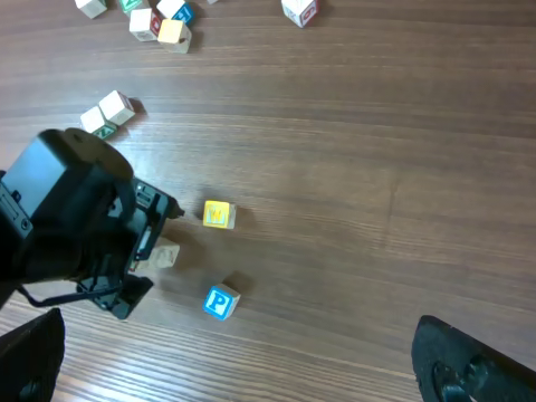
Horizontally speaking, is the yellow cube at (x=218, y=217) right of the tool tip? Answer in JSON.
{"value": false}
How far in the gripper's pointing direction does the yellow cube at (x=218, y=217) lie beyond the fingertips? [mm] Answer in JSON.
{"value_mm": 305}
